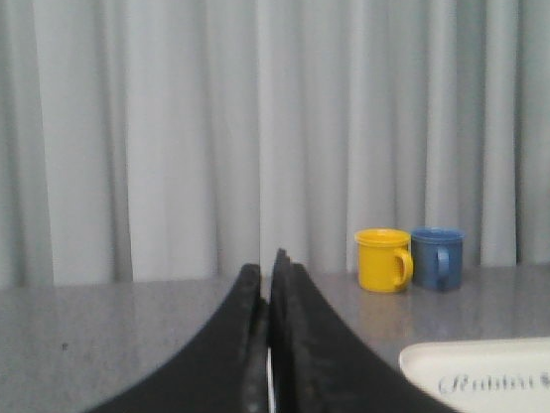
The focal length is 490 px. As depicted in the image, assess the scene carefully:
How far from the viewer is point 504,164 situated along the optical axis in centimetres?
74.8

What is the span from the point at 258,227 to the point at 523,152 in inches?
16.90

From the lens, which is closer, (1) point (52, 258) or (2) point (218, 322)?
(2) point (218, 322)

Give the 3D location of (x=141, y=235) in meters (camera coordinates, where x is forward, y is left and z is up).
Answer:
(0.743, 0.203, -0.044)

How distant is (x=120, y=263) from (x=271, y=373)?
70.8cm

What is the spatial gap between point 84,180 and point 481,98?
0.614 m

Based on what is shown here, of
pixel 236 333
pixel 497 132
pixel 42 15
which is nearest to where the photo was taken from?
pixel 236 333

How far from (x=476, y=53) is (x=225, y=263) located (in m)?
0.504

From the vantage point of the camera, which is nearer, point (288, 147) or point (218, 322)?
point (218, 322)

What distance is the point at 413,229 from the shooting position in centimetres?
78.0

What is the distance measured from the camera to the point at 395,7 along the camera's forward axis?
0.727 meters

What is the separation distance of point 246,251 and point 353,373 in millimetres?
701

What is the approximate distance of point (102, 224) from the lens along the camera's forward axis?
2.431 feet

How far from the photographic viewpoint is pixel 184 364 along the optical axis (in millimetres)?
72

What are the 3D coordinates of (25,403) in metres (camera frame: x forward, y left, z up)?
(0.426, 0.213, -0.168)

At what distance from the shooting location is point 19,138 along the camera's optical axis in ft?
2.384

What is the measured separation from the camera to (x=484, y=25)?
2.407 feet

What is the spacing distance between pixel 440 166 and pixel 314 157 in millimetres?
193

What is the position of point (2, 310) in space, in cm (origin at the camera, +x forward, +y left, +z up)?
(66.1, 36.3, -13.8)

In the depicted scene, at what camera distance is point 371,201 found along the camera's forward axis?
2.482 feet

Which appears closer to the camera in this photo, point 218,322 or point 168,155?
point 218,322

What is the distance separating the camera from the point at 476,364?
45.3 cm

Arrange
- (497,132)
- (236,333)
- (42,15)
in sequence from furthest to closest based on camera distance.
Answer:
(497,132)
(42,15)
(236,333)
